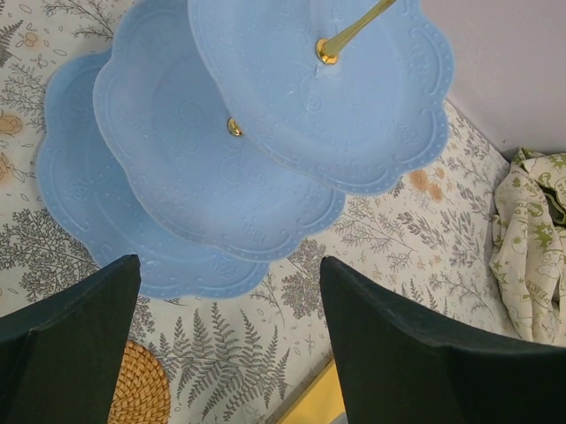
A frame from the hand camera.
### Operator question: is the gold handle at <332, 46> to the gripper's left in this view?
no

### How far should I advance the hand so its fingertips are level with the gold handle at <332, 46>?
10.6 centimetres

